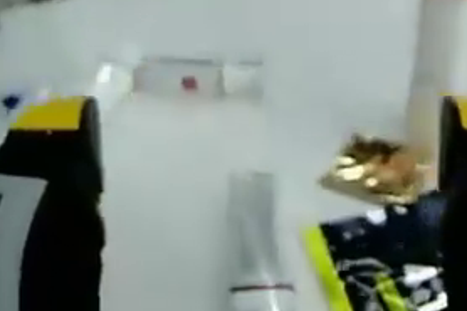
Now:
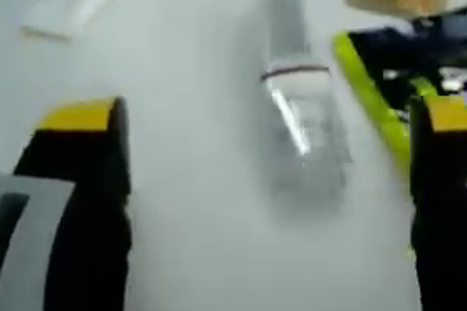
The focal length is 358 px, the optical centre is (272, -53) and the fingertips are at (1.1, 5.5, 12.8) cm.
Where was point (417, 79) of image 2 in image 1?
[384, 282]
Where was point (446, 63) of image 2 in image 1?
[414, 259]
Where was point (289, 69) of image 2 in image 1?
[257, 287]
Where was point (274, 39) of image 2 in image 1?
[243, 252]
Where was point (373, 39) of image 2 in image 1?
[345, 231]
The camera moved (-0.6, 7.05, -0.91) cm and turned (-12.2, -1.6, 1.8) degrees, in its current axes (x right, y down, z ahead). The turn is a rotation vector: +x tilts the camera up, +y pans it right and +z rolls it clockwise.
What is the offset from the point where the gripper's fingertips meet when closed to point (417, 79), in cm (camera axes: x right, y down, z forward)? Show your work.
Match in image 1: (384, 282)
Lens distortion: too large to triangulate
Depth by eye ≈ 15.1 cm
Right of the camera ≈ 6.8 cm
Down from the camera ≈ 6.3 cm
From the fingertips = (right, down, depth) - fingertips = (6.8, 6.3, 15.1) - (1.1, 5.5, 12.8) = (5.7, 0.8, 2.3) cm
Would closing now pinch that exact spot? no
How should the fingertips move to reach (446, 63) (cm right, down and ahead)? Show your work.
Match in image 1: (414, 259)
Lens distortion: too large to triangulate
Depth by eye ≈ 15.8 cm
Right of the camera ≈ 8.7 cm
Down from the camera ≈ 5.8 cm
From the fingertips = (right, down, depth) - fingertips = (8.7, 5.8, 15.8) - (1.1, 5.5, 12.8) = (7.6, 0.3, 3.0) cm
Would closing now pinch that exact spot? no
